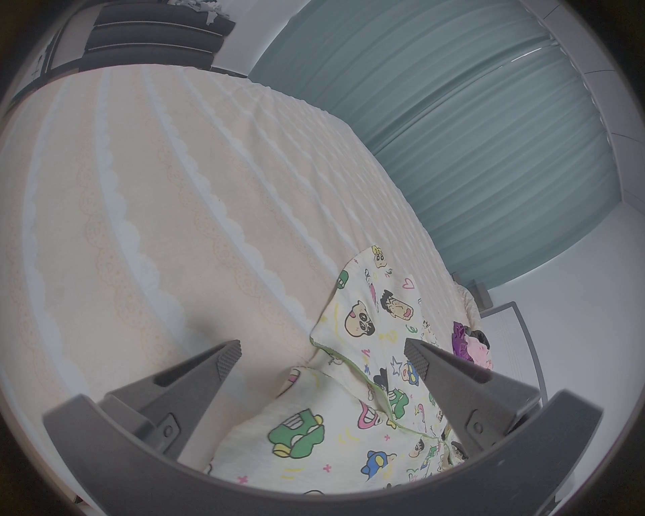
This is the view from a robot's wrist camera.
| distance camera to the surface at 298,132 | 355 mm |
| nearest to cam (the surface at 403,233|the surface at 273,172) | the surface at 273,172 |
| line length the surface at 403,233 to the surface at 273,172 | 493 mm |
